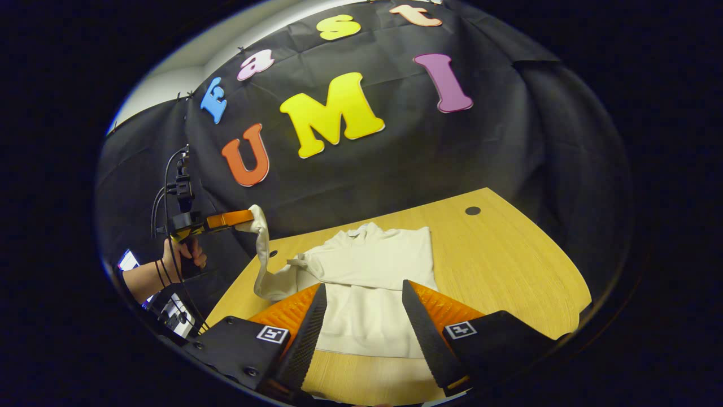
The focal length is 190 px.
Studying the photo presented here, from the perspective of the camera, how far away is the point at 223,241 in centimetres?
77.1

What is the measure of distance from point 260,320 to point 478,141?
78.4 cm

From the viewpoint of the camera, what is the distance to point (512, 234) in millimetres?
341

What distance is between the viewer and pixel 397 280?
361 mm

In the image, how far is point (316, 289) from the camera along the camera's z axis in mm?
131

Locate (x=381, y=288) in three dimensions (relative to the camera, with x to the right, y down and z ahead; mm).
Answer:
(41, 193, 350)

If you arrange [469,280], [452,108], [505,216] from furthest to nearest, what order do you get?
1. [452,108]
2. [505,216]
3. [469,280]

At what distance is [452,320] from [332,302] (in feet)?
1.09

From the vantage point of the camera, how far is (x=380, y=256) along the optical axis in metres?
0.49

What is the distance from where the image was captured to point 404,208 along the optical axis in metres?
0.72

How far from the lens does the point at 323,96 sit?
54.4 cm

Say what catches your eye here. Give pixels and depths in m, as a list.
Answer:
- wooden table [508, 272]: 0.255 m
- cream long-sleeved garment [373, 265]: 0.460 m

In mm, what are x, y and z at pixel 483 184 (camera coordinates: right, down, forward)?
(505, -111, 624)

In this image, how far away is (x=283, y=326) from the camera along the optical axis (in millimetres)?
76

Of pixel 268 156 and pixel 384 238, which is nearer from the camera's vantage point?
pixel 384 238

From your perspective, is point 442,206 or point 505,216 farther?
point 442,206

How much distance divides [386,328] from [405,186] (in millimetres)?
557
